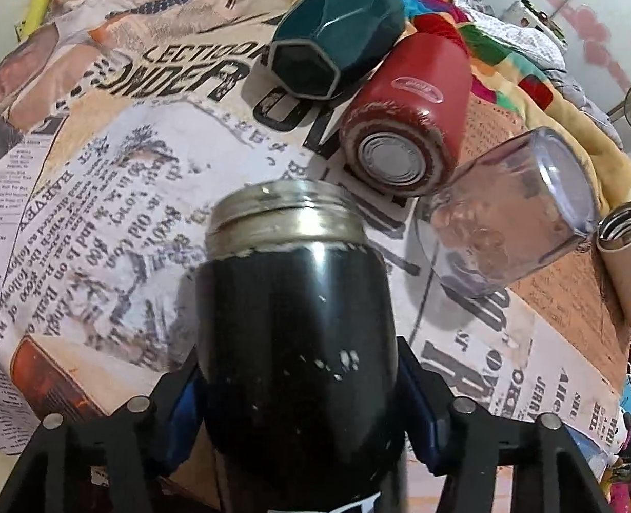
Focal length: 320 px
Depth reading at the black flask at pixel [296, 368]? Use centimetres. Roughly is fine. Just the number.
7
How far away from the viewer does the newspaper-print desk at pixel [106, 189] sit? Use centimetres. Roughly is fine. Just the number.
13
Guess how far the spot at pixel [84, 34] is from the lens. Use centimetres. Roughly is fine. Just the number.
19
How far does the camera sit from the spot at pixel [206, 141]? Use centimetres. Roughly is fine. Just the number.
15
